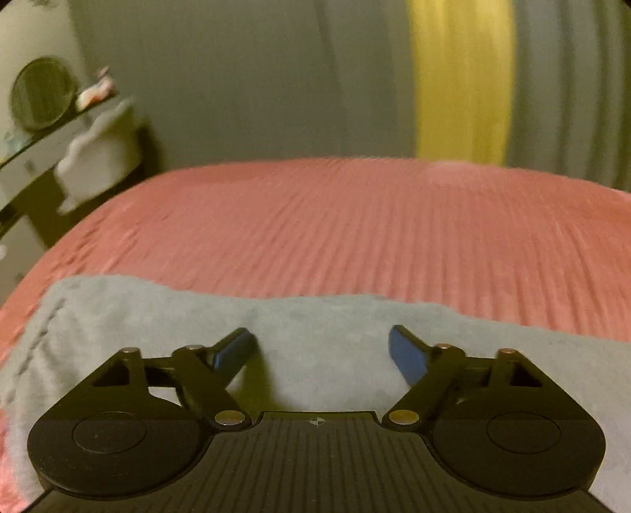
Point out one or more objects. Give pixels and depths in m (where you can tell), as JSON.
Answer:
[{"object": "yellow panel", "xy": [462, 79], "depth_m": 0.761}, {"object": "shelf", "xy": [47, 142]}]

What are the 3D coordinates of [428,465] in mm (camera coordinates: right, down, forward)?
(21, 40, 45)

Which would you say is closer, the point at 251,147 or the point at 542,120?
the point at 542,120

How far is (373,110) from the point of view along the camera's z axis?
91.5 cm

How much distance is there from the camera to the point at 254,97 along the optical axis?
3.288 feet

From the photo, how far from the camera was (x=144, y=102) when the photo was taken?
45.37 inches

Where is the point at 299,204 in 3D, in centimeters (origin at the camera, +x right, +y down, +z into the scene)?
(-2.1, -6.0, 31.9)

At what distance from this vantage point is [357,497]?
0.040 meters

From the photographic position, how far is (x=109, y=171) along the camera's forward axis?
102.1 centimetres

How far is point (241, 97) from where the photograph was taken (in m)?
1.017

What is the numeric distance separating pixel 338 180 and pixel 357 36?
29.66 inches

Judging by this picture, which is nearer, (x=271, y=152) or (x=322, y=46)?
(x=322, y=46)

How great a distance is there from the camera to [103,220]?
0.375m

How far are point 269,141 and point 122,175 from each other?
2.274 ft

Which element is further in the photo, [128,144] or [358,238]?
[128,144]

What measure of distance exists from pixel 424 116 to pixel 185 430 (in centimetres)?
106.5

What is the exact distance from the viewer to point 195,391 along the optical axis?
0.231ft

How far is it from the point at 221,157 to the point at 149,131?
1.592 ft
